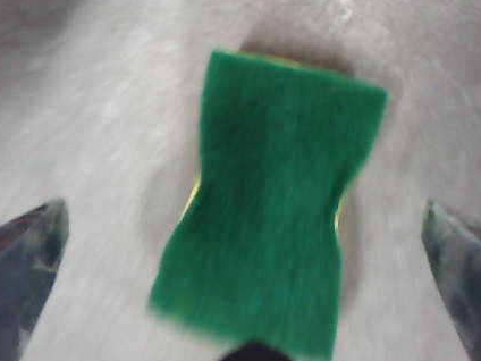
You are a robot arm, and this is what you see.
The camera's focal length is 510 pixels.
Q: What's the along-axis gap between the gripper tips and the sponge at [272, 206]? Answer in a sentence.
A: The fingertips would draw level with the sponge at [272, 206] after a forward move of 5.2 centimetres.
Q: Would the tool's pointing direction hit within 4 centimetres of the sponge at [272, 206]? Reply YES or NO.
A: YES
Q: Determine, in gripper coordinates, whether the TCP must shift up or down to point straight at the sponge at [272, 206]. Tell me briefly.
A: You'd move down.
